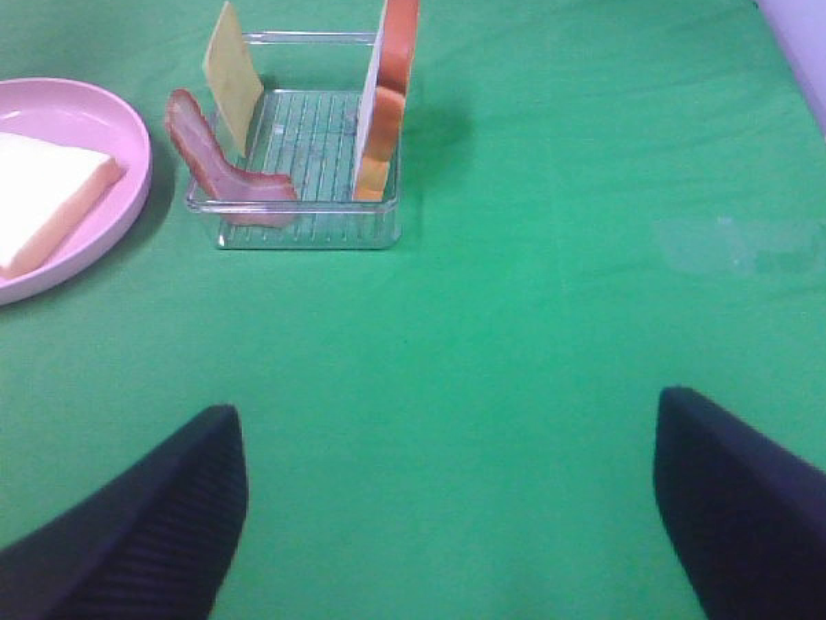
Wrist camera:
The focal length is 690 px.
How far should the hand move laterally to line up with the cheese slice at x=52, y=183?
25.0 centimetres to the left.
how far do the fingers have to go forward to get to the cheese slice at x=52, y=183
About 35.5 centimetres.
In this wrist-cam shot, is the bacon strip at x=224, y=180 on the left or the right side of the fingers?
Left.
How far in front of the end effector tip, along its axis, is the bacon strip at x=224, y=180?
About 35.7 centimetres.
